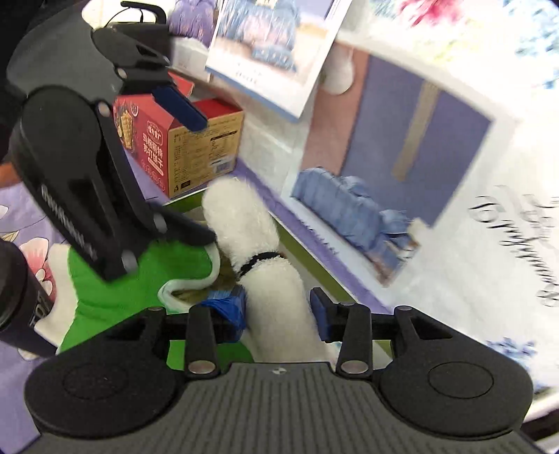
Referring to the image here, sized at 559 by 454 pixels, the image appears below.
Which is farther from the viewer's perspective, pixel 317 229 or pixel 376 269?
pixel 317 229

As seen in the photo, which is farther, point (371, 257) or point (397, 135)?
point (371, 257)

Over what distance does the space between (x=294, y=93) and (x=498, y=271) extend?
273 millimetres

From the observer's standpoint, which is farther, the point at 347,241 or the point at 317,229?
the point at 317,229

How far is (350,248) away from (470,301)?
0.16 metres

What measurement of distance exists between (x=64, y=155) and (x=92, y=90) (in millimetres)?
44

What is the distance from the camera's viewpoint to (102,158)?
88mm

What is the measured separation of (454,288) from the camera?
8.79 inches

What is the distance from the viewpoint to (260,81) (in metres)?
0.27

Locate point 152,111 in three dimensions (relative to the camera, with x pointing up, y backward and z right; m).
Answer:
(0.149, -0.283, -0.165)

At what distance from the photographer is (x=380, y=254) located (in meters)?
0.28

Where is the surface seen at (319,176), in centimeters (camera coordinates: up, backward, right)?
(6.1, -30.8, 4.7)

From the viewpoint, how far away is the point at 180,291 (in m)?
0.17

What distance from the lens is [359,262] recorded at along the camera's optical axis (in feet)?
1.01

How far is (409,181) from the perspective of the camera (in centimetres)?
20.9

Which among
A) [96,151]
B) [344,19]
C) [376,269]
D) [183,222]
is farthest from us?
[376,269]

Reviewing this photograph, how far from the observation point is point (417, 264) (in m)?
0.24

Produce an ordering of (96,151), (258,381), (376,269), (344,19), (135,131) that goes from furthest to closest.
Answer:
(135,131) > (376,269) > (344,19) > (96,151) > (258,381)

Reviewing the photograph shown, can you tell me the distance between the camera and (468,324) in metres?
0.22

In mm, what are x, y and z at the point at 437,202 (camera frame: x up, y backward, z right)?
(22, -192, 134)

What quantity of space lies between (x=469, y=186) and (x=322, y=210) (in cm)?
18.9

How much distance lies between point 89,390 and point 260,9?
36.2 centimetres

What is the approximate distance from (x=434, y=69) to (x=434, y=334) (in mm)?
179
